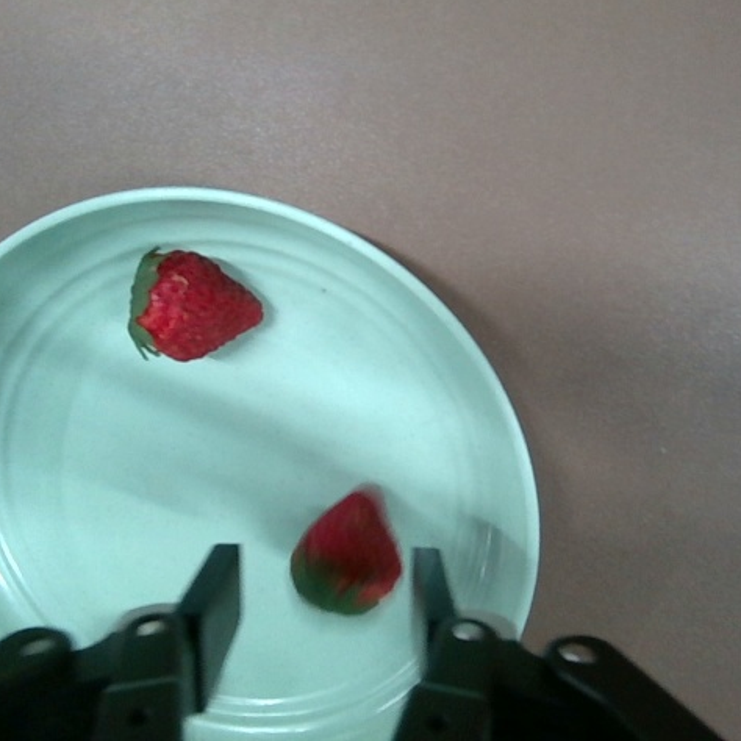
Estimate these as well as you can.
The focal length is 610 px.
In the real scene, the strawberry at (347, 555) and the plate at (30, 461) are separated by 113 mm, point to point.
The strawberry measures 35 mm across.
The depth of the strawberry is 178 mm.
